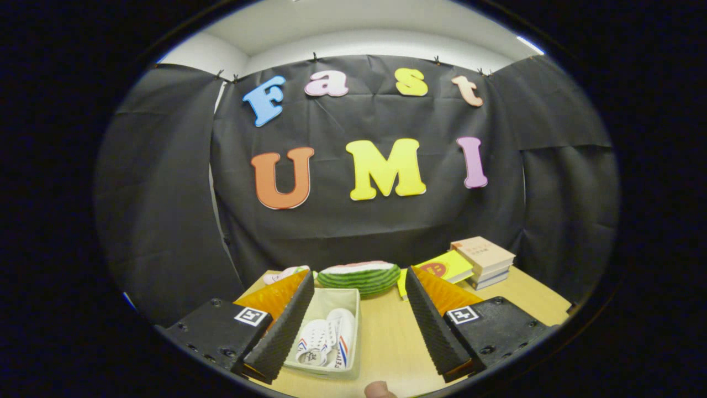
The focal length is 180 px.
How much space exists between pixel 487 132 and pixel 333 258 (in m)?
1.170

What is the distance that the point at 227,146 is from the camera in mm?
770

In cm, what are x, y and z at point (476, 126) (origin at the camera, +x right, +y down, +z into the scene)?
(67.8, -49.3, 75.6)

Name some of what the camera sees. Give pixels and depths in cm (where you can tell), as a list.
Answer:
- table [386, 343]
- box [353, 337]
- watermelon slice [359, 277]: 51.4 cm

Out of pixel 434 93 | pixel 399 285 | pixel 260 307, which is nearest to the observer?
pixel 260 307

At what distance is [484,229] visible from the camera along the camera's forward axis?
824 mm

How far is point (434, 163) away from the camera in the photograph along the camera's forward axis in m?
0.794

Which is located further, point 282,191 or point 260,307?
point 282,191

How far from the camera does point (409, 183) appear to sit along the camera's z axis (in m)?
0.799

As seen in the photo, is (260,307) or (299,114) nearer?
(260,307)

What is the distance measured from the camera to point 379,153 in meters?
0.794

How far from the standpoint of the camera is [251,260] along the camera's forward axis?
81.5 cm

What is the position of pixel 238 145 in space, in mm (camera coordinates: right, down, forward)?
(-674, -361, 787)

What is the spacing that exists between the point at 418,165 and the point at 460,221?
40.2 cm

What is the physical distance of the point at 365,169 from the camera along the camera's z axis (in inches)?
31.37

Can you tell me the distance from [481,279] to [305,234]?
0.761 metres

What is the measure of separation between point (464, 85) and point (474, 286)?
124.9 cm

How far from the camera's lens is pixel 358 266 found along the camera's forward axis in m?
0.555
